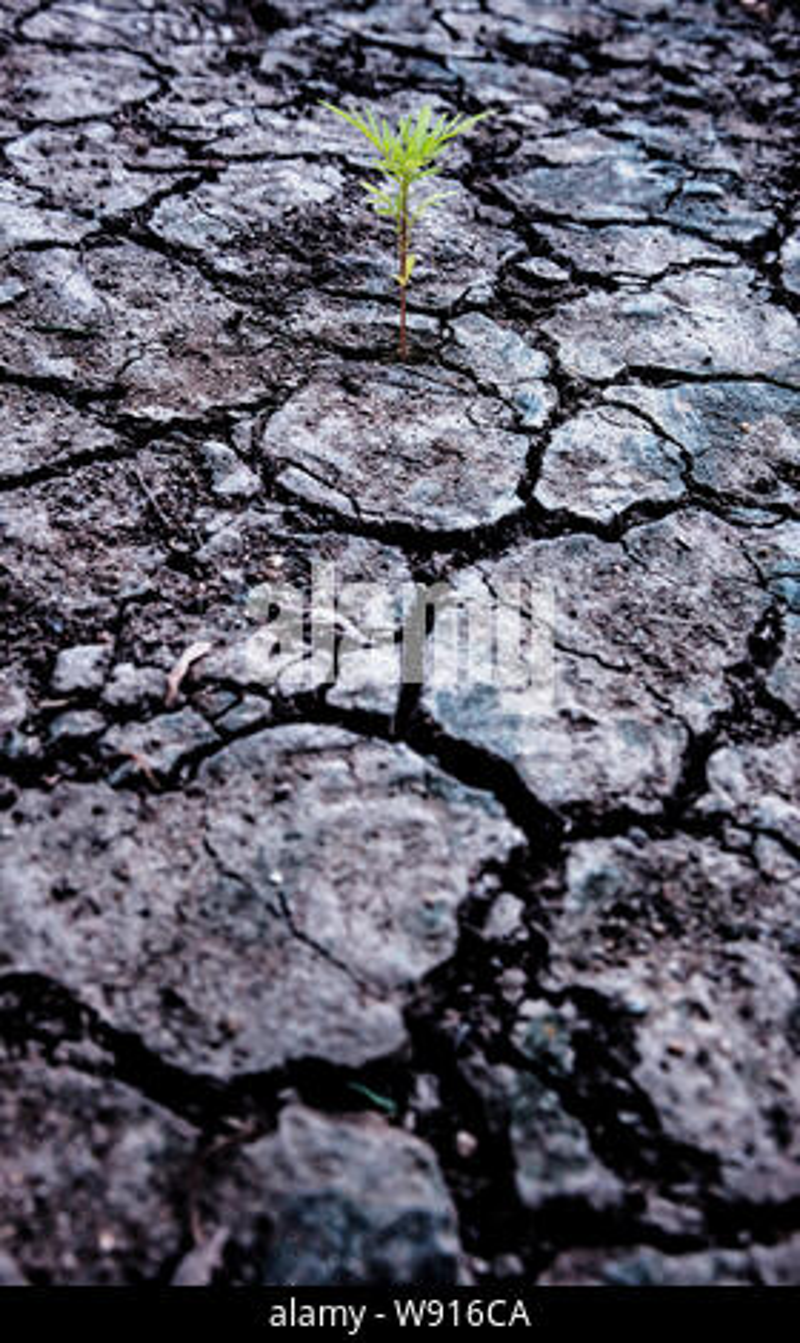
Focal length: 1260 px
Q1. What's your best estimate of how long the small green plant is? No need to be exact. Say it as you would aloud.
A1. eleven centimetres

Q2. How far is the small green plant from me, looking through this camera? No need to be exact. Say it as you would aloud.
A2. fifty-six centimetres

